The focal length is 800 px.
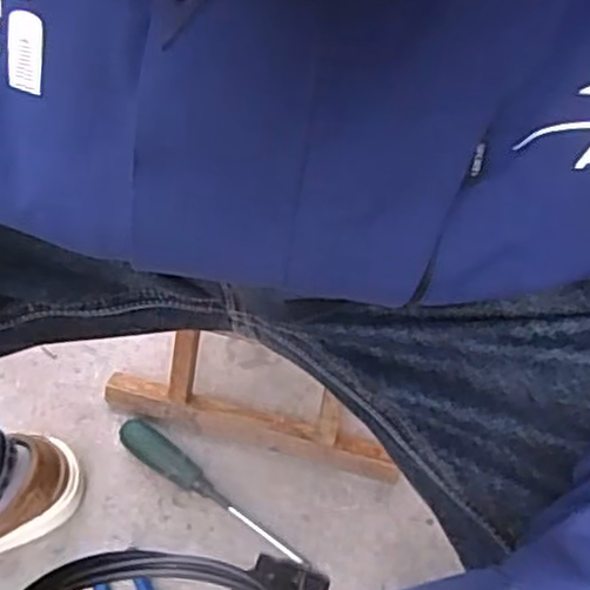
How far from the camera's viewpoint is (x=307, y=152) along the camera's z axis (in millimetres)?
236

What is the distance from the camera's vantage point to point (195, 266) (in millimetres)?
265

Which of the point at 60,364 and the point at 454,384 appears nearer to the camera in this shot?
the point at 454,384

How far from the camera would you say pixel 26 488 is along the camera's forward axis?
70.0 centimetres

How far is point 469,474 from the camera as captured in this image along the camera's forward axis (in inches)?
14.39

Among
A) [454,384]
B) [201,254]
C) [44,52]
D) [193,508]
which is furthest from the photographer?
[193,508]

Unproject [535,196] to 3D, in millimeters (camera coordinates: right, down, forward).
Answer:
(76, -31, 255)

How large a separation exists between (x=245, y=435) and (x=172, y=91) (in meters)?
0.597

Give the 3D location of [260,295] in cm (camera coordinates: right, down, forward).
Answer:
(-1.9, 0.0, 43.4)

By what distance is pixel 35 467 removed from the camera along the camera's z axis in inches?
27.92

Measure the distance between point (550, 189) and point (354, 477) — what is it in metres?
0.587

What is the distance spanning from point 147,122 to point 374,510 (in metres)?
0.621

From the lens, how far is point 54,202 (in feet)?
0.839

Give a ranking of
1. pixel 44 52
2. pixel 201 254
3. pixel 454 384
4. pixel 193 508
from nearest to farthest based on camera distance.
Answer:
pixel 44 52
pixel 201 254
pixel 454 384
pixel 193 508

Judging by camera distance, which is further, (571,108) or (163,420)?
(163,420)

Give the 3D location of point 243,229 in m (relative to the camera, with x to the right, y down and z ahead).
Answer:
(-0.016, -0.021, 0.255)

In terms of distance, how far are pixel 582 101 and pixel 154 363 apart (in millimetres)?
668

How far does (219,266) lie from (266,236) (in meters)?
0.020

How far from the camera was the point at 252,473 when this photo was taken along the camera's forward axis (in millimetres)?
795

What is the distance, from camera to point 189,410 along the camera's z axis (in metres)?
0.804

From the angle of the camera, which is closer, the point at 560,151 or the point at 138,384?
the point at 560,151

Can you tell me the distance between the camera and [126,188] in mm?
248

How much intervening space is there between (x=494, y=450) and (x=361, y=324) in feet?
0.304
